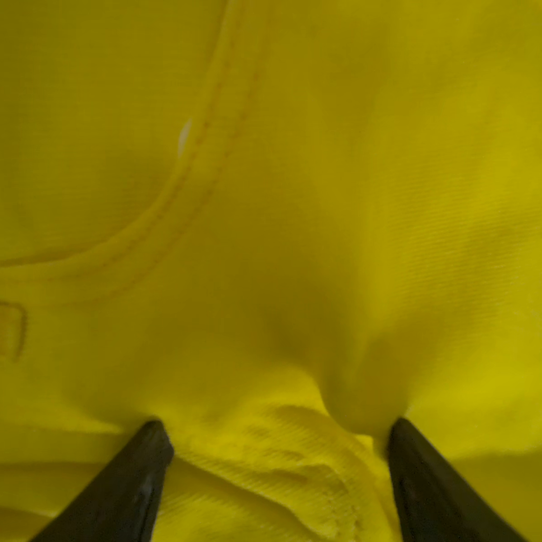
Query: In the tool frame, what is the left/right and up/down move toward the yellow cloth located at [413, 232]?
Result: 4.1 cm right, 5.8 cm up
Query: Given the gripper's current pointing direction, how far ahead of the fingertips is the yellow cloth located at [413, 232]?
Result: 1.7 cm
